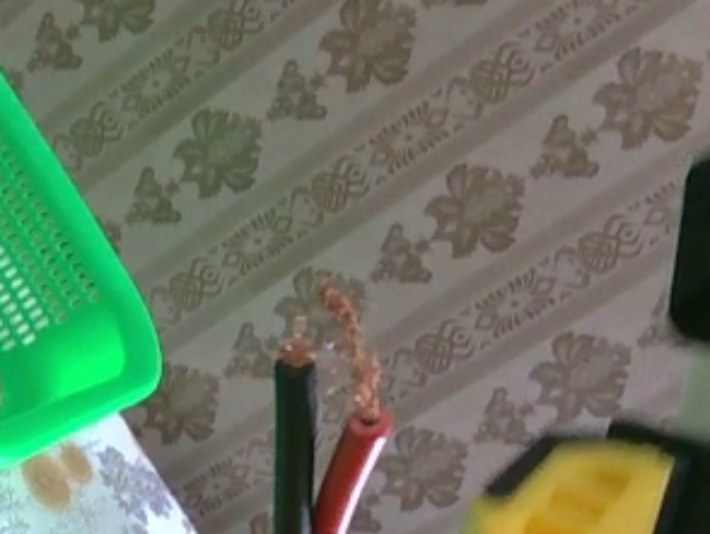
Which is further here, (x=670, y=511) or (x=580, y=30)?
(x=580, y=30)

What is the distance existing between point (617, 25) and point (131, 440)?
441 mm

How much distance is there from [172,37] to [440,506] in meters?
0.403

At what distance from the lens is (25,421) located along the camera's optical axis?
15.27 inches

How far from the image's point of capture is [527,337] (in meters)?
0.684

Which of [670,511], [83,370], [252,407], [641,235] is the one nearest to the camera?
[670,511]

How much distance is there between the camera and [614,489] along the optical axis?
17.4 cm

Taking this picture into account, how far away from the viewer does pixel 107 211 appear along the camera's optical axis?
2.393 ft

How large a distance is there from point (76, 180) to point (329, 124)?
0.669ft

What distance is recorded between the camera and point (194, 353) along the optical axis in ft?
2.375

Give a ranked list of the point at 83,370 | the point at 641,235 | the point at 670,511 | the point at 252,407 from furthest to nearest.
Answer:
the point at 252,407 > the point at 641,235 > the point at 83,370 > the point at 670,511

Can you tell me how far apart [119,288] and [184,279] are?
165 millimetres

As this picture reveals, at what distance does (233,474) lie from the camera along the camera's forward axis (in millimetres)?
724

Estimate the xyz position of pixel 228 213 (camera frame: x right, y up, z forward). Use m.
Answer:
(-0.096, 0.039, 0.714)

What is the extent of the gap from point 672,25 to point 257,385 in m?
0.382

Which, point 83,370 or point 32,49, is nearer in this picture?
point 83,370

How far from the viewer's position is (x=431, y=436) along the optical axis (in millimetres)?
697

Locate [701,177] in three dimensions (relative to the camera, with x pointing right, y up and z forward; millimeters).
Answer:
(66, 17, 189)

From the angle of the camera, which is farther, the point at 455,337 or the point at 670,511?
the point at 455,337

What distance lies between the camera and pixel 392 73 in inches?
27.19

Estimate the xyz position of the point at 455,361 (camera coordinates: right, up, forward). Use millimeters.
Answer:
(72, -70, 693)

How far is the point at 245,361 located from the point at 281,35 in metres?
0.241

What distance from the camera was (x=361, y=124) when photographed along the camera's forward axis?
696 millimetres
